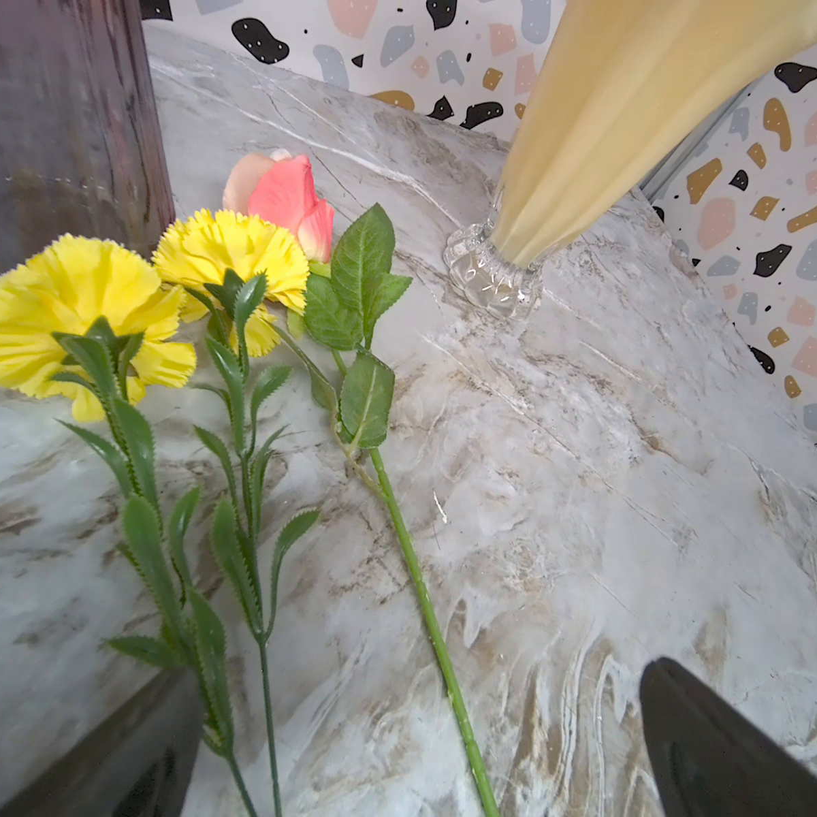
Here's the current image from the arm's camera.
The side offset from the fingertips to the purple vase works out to 5 in to the left.
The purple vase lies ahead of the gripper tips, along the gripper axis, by 5 in.
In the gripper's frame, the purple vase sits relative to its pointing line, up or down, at 4 in up.
